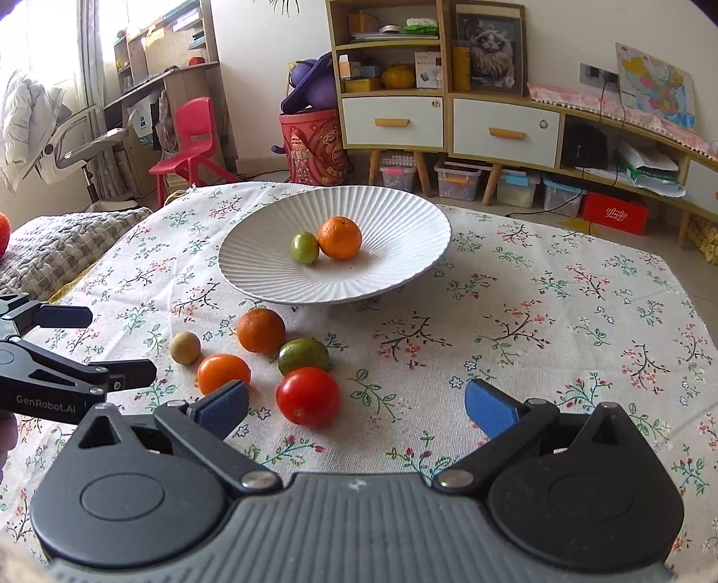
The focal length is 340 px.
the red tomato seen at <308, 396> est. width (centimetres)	3.8
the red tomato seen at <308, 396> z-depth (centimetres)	18.1
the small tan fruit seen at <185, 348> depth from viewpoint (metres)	0.235
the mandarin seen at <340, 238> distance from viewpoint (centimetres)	30.4
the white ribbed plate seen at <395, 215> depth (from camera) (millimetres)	340
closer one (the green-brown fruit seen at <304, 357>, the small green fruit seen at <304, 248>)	green-brown fruit
